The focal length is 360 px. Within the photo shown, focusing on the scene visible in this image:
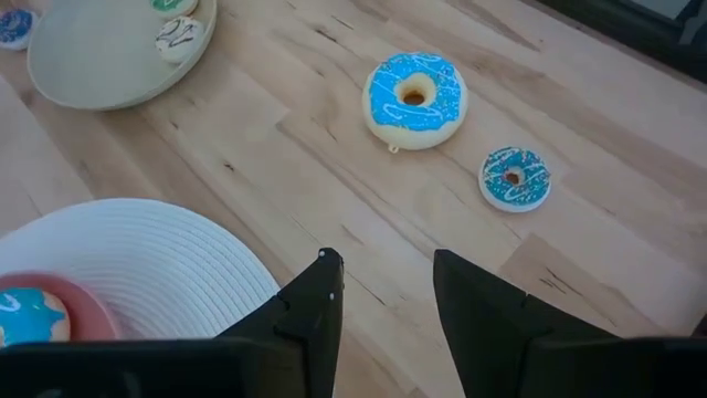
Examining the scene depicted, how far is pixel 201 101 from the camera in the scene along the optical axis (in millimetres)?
338

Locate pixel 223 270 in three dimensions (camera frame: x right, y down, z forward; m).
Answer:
(-0.099, 0.051, 0.272)

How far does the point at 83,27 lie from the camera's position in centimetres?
38.6

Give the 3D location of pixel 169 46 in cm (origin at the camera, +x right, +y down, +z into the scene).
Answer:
(-17.5, -14.8, 33.9)

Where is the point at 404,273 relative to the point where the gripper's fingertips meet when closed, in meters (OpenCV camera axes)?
(0.026, 0.032, 0.147)

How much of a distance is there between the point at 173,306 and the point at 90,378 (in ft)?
0.86

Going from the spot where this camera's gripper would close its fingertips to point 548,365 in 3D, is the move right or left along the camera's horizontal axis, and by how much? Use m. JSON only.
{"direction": "right", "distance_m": 0.019}

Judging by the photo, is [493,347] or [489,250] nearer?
[493,347]

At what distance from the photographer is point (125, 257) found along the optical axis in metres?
0.29

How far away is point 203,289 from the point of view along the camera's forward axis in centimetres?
27.0

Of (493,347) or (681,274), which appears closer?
(493,347)

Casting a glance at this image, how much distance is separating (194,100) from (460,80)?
24.1 centimetres

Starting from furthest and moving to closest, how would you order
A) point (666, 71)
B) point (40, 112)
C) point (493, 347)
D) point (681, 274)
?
1. point (40, 112)
2. point (666, 71)
3. point (681, 274)
4. point (493, 347)

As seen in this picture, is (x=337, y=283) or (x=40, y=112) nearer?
(x=337, y=283)

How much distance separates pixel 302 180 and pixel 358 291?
0.10 metres

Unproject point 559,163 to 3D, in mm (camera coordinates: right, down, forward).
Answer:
(155, -30, 269)

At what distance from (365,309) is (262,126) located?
18.0 cm

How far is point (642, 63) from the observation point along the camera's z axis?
28.8cm

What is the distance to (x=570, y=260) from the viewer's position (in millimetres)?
244

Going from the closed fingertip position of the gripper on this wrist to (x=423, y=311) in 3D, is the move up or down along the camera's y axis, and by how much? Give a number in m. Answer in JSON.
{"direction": "down", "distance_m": 0.056}

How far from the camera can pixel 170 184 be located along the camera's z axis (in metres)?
0.31

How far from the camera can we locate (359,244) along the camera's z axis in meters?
0.27

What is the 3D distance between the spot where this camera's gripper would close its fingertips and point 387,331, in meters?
0.15

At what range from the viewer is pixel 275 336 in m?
0.06

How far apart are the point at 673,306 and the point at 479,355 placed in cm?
23.4

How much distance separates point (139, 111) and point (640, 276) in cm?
43.3

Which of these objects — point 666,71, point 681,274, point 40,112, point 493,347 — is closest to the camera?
point 493,347
